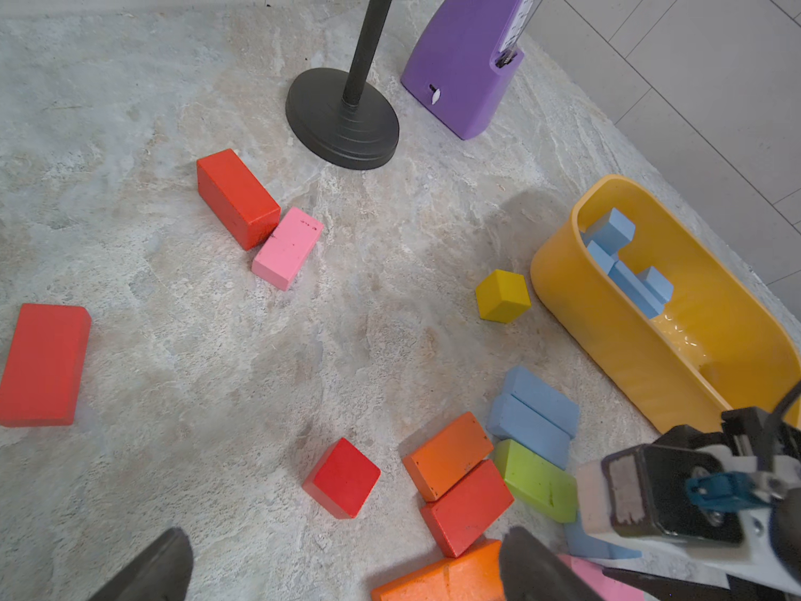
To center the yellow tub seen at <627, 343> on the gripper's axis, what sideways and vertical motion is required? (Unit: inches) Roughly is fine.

9 right, then 2 down

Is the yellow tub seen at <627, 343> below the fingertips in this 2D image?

no

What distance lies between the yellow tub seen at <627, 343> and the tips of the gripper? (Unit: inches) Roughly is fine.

12

